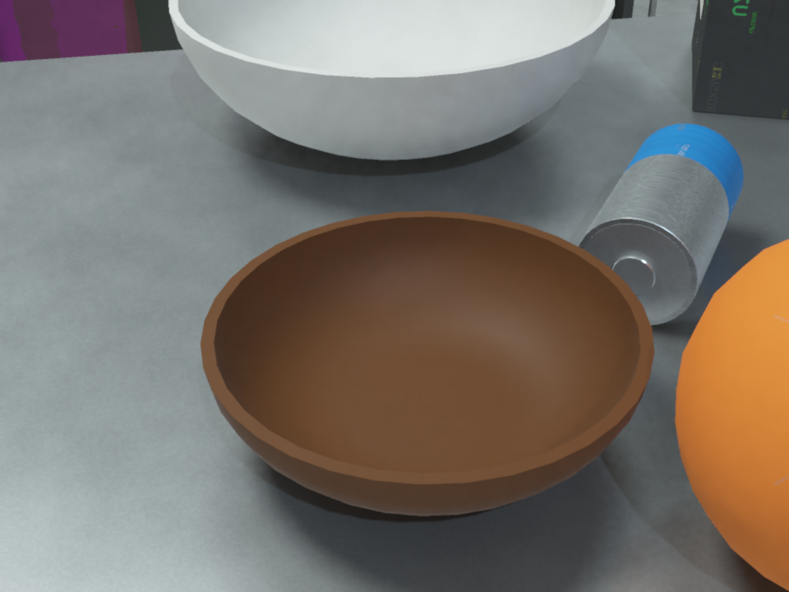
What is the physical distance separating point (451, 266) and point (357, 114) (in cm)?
6.4

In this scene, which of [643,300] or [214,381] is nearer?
[214,381]

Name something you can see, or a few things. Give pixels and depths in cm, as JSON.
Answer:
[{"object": "bowl", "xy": [426, 360], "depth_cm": 27.2}]

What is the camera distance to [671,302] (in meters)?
0.281

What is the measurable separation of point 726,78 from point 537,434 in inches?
7.85

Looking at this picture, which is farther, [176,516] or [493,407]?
[493,407]

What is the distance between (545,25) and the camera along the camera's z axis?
0.409 meters

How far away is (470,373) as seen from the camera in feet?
0.879

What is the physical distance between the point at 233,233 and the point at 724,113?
19.1cm

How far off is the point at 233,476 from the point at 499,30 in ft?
0.800

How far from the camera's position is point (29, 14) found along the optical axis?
2519 mm

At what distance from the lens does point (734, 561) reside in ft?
0.730

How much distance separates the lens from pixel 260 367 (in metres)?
0.258

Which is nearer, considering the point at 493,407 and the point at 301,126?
the point at 493,407

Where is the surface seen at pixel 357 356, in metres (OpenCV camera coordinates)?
(-0.009, 0.015, 0.274)

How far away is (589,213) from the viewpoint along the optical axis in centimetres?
34.0

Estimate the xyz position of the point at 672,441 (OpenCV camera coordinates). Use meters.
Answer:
(0.066, 0.034, 0.253)

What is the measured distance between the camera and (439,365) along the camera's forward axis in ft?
0.888
